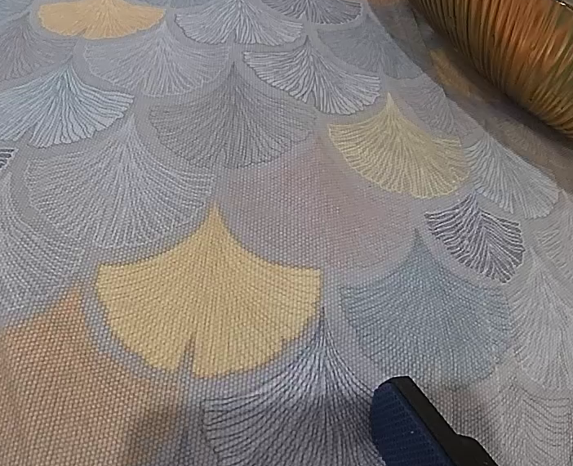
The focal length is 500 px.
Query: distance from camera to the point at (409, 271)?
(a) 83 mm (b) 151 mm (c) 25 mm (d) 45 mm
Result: (b) 151 mm
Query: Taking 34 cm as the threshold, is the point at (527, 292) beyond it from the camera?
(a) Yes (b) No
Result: (b) No
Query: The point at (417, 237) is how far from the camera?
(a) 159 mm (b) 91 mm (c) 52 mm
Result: (a) 159 mm
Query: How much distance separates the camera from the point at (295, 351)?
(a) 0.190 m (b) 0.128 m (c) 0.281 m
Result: (b) 0.128 m
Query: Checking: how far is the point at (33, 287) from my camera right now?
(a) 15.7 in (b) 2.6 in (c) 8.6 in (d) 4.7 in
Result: (d) 4.7 in
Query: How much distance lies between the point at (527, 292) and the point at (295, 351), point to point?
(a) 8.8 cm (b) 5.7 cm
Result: (a) 8.8 cm
